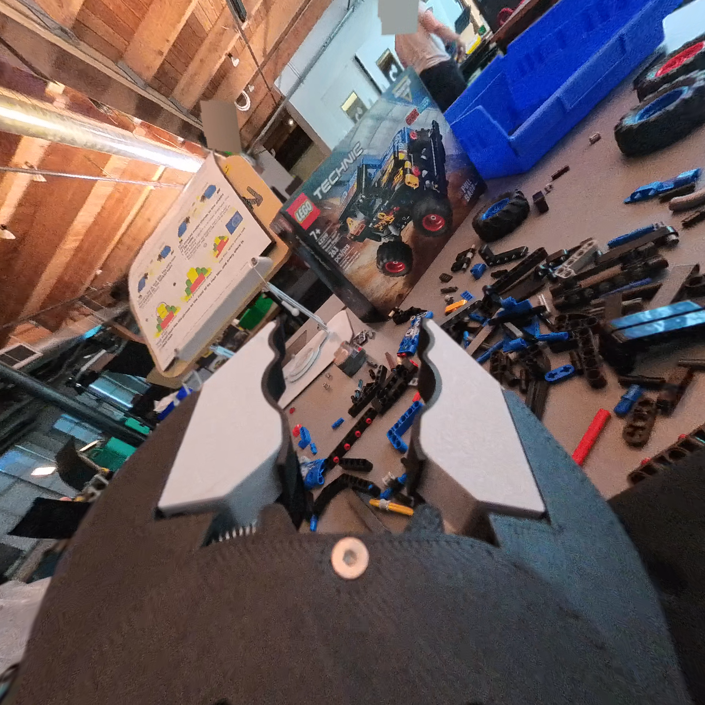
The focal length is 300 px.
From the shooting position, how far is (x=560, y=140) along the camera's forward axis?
370mm

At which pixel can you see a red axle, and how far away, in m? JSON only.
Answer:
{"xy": [590, 434], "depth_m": 0.142}

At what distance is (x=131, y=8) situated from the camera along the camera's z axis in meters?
3.047

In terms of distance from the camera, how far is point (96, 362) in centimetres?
209.0

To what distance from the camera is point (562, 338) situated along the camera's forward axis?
0.180 metres

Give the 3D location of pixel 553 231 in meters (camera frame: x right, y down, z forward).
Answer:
(0.182, -0.110, 0.269)

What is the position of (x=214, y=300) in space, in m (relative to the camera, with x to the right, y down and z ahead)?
(-0.209, -0.079, 0.448)

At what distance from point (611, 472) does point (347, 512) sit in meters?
0.173

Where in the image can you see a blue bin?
[553,95]

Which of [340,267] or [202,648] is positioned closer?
[202,648]

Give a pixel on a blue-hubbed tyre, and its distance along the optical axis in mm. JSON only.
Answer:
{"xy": [499, 213], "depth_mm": 311}

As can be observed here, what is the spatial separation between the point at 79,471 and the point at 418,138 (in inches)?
138.37

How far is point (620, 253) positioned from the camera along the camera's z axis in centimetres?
19.3

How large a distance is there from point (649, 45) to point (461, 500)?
0.555 m

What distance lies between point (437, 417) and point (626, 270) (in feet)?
0.653

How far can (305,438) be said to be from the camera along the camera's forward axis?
0.350m

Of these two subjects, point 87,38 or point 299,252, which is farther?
point 87,38

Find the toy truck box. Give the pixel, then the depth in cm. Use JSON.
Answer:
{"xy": [373, 228], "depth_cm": 37.9}

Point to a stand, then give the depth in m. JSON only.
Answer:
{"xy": [198, 259], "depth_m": 0.475}

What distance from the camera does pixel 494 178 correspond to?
0.450 m

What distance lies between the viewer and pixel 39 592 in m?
0.648

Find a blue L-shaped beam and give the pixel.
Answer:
(404,423)
